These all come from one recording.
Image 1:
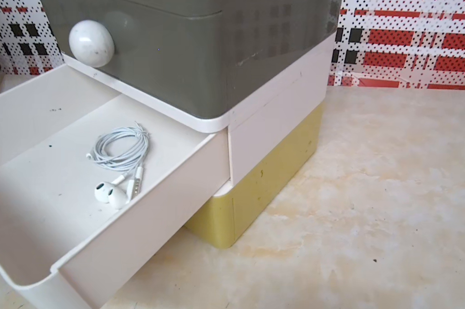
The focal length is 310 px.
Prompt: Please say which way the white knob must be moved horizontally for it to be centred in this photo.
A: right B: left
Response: A: right

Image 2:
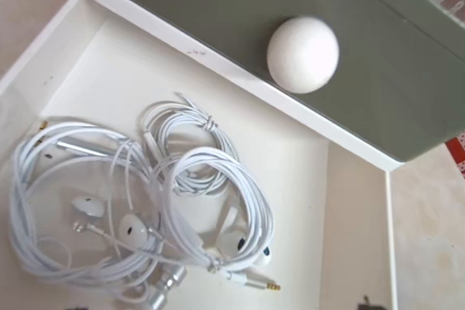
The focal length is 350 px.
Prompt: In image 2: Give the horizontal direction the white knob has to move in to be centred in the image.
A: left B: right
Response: A: left

